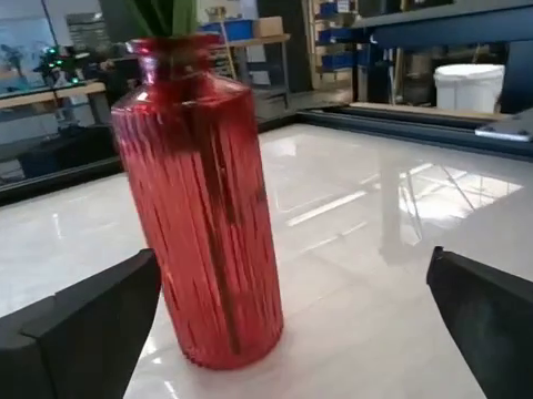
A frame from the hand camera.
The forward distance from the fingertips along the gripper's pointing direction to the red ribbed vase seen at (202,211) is 0.9 inches.
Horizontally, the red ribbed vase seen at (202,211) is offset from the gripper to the left.
